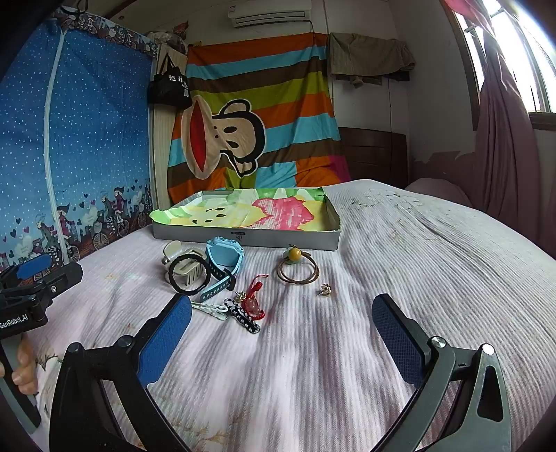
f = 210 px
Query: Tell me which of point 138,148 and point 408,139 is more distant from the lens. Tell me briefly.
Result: For point 138,148 versus point 408,139, the deeper object is point 408,139.
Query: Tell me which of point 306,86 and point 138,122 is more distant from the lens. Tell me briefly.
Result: For point 306,86 versus point 138,122, the deeper object is point 306,86.
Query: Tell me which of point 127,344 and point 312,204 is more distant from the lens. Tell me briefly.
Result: For point 127,344 versus point 312,204, the deeper object is point 312,204.
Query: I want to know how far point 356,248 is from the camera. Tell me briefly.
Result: The range from the camera to point 356,248 is 315 mm.
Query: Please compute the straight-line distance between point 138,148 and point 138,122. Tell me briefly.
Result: As the crow flies, point 138,148 to point 138,122 is 164 mm.
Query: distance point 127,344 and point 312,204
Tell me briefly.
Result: The Euclidean distance from point 127,344 to point 312,204 measures 486 mm.
